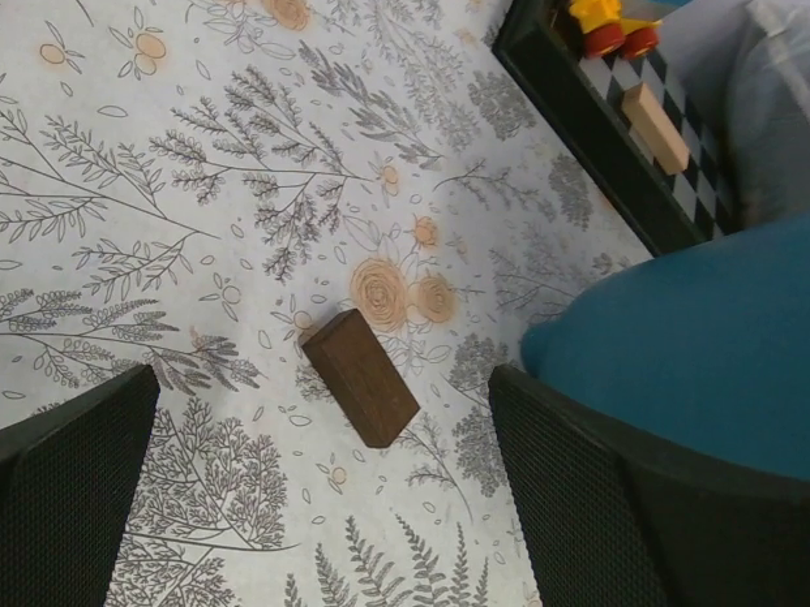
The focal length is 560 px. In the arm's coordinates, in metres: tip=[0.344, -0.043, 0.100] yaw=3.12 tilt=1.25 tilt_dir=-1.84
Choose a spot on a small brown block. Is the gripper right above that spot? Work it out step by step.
Small brown block: pixel (355, 366)
Where the gripper would land: (189, 401)
Offset right in the image: about 0.071 m
Offset up in the image: about 0.020 m
Image right, in the arm's axes = (cos(yaw), sin(yaw)) = (cos(3.12), sin(3.12)) = (-1.000, 0.022)
Image up, in the arm's axes = (-sin(yaw), cos(yaw)) = (-0.022, -1.000)
Move = offset right * image right + offset up * image up = 0.071 * (-1.000, 0.022) + 0.020 * (-0.022, -1.000) = (-0.071, -0.018) m
Goal = tip + move = (0.344, -0.043) + (-0.071, -0.018) = (0.273, -0.061) m
Distance to move = sqrt((-0.071)^2 + (-0.018)^2) = 0.073 m
Lined up (within 0.02 m)? 0.073 >= 0.02, so no
